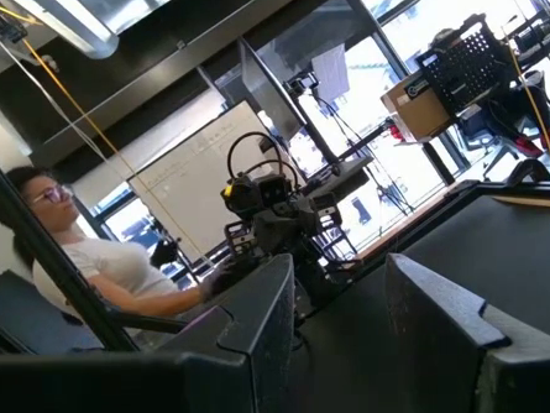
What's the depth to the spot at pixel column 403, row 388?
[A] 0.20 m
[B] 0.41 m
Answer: B
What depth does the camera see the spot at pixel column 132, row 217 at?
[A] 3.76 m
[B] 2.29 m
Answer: A
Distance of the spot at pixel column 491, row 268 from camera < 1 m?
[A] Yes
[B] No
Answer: A
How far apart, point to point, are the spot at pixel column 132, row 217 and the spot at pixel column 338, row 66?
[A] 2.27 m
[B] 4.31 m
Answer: A
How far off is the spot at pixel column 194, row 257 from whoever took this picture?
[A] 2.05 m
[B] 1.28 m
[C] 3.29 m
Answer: C
